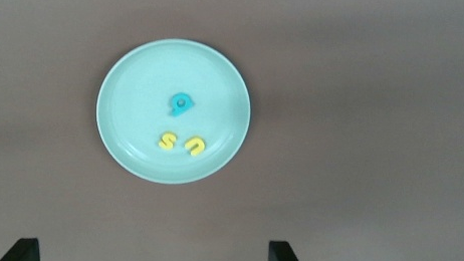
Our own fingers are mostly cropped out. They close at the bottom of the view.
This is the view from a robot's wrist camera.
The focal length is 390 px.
required TCP move to reach the blue plate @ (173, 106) ... Right by 1 millimeter, up by 20 millimeters, forward by 359 millimeters
